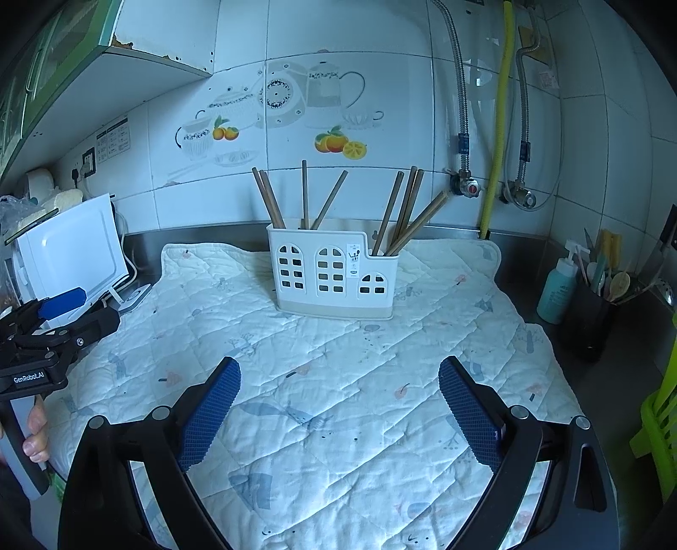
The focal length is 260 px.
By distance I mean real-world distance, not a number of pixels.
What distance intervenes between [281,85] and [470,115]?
37.6 centimetres

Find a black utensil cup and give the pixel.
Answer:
(592,312)

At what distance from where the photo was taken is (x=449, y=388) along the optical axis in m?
0.09

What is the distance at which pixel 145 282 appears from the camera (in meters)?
0.55

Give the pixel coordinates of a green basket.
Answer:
(660, 418)

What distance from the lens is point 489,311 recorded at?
407mm

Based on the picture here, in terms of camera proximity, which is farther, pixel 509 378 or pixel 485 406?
pixel 509 378

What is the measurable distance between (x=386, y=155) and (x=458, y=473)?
0.50m

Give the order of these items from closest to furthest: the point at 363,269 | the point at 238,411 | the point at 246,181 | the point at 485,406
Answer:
the point at 485,406, the point at 238,411, the point at 363,269, the point at 246,181

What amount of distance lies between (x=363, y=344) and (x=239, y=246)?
34.9 centimetres

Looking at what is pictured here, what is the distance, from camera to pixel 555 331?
355mm

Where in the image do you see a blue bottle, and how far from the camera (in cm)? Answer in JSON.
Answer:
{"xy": [559, 291], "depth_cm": 34.8}

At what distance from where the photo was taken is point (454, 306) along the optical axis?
42.7cm

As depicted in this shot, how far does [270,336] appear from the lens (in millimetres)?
369

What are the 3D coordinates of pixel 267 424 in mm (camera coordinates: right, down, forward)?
(-74, 144, 239)

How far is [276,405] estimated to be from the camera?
26.3cm

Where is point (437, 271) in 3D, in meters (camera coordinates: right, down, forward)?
(0.203, -0.032, 0.505)

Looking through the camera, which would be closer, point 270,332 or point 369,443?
point 369,443

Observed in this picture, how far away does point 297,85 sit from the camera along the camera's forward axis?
0.39 meters

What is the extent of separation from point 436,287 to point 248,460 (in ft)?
1.43
